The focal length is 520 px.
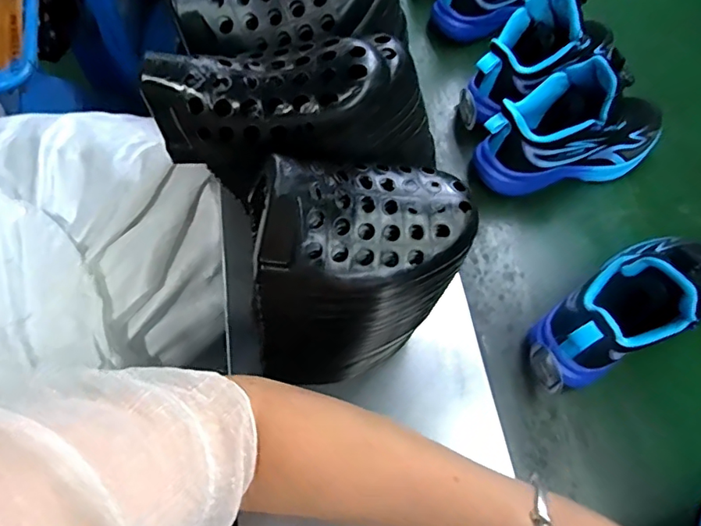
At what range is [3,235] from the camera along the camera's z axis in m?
0.566

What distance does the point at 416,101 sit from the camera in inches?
13.61

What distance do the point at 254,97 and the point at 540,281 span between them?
387mm

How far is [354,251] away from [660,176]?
19.98 inches

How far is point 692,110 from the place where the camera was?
0.694 meters

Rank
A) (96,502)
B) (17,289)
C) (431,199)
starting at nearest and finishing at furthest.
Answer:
(96,502)
(431,199)
(17,289)

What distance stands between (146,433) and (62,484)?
0.043 metres

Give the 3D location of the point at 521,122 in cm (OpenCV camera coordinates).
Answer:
(17.2, -14.1, 52.3)

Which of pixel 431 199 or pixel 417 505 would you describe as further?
pixel 431 199

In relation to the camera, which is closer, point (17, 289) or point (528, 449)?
point (528, 449)

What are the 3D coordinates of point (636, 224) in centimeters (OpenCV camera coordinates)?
(33.1, -4.5, 59.9)

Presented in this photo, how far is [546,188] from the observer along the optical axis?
62.9cm

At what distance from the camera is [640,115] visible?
23.06 inches

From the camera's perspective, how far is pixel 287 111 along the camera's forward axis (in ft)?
0.997

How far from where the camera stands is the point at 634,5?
79.0cm

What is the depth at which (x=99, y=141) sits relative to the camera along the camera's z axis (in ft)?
2.112

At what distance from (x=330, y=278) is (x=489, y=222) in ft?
1.074

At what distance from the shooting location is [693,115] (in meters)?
0.688

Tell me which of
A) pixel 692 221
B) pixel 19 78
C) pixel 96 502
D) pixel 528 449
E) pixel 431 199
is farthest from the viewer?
pixel 19 78

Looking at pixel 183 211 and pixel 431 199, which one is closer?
pixel 431 199

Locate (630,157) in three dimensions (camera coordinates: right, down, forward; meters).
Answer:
(0.328, -0.124, 0.606)

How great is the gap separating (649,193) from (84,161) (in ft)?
2.288

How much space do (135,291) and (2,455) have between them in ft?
1.348
